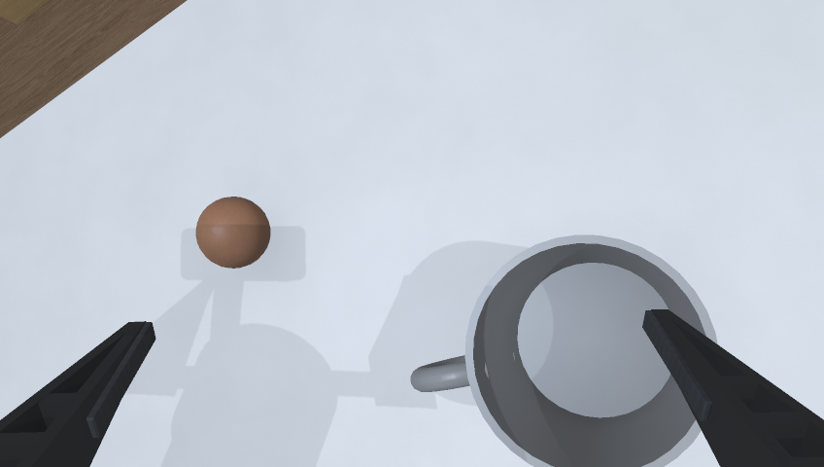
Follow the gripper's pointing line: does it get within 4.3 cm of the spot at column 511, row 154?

no

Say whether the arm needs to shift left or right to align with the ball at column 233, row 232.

left

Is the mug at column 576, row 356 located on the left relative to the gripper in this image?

no

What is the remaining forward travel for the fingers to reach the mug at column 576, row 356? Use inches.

~5.8 in

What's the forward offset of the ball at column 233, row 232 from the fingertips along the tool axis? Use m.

~0.210 m

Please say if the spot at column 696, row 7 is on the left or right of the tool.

right

